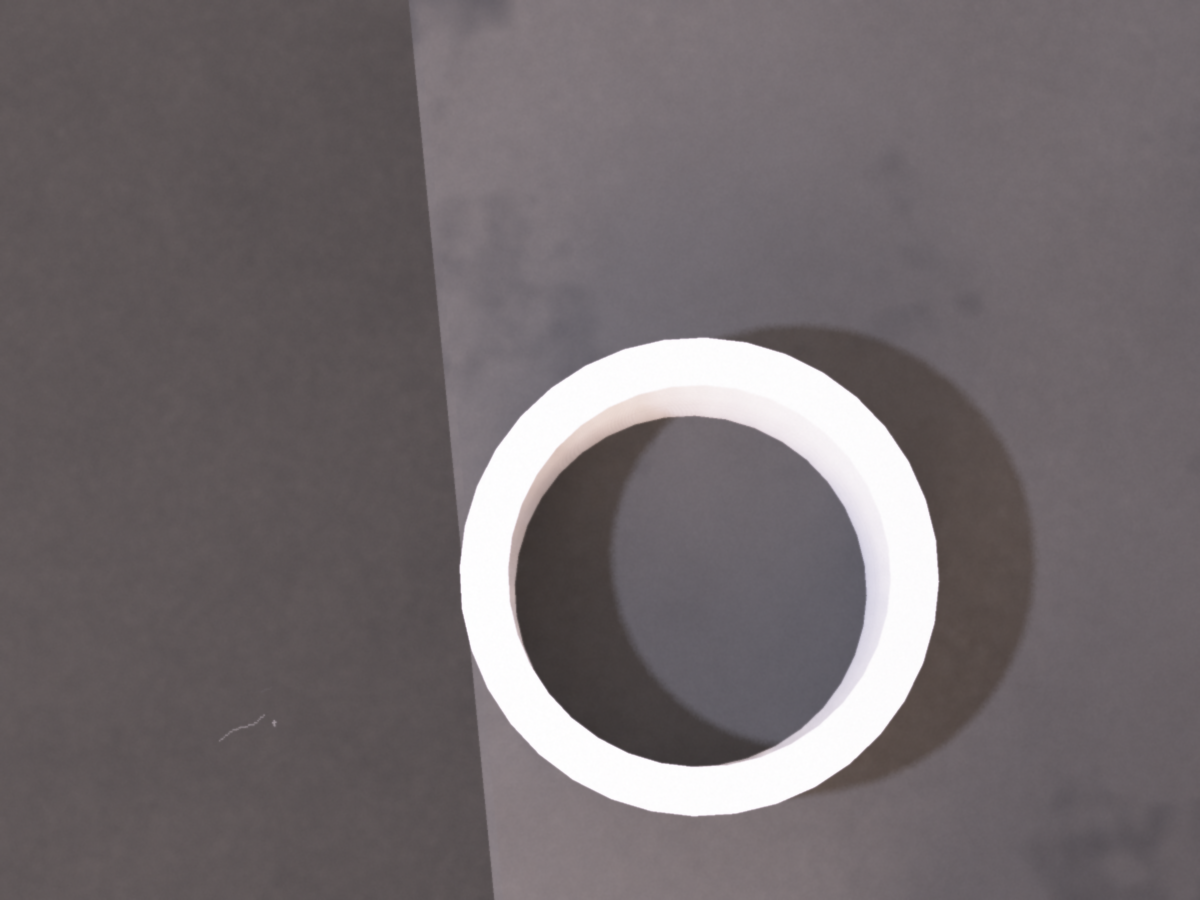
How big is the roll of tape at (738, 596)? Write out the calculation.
True size ~ 9.4 cm
Edge pixels: (486, 470), (912, 683)
Apparent size = sqrt((912 - 486)**2 + (683 - 470)**2) = 476 px
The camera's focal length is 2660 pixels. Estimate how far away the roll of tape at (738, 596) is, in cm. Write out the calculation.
Distance = focal length * true size / apparent size = 2660 * 9.4 / 476 = 52.5 cm
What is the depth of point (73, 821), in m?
1.18
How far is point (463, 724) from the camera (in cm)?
118.9
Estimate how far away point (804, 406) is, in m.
0.53
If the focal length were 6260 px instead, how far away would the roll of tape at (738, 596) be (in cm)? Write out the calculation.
Distance = focal length * true size / apparent size = 6260 * 9.4 / 476 = 123.6 cm
